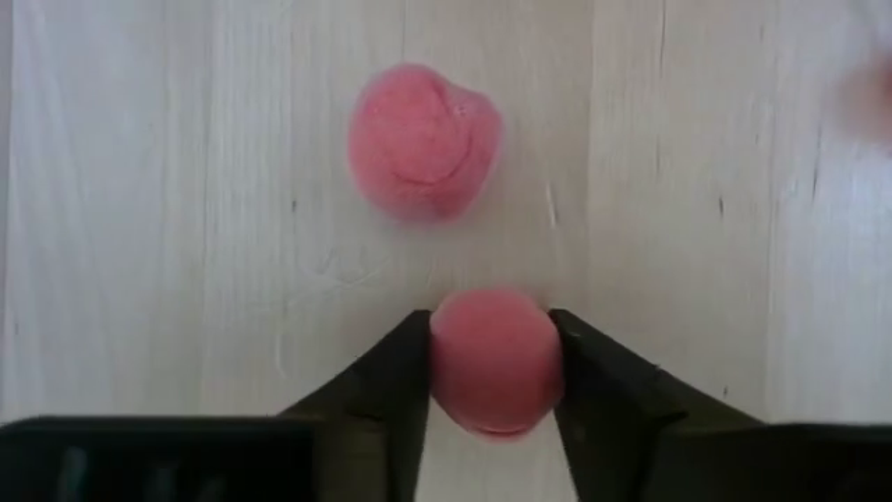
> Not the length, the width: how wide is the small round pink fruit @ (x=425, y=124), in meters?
Maybe 0.030 meters.
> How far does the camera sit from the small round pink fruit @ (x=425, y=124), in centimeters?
About 8.3 centimeters.
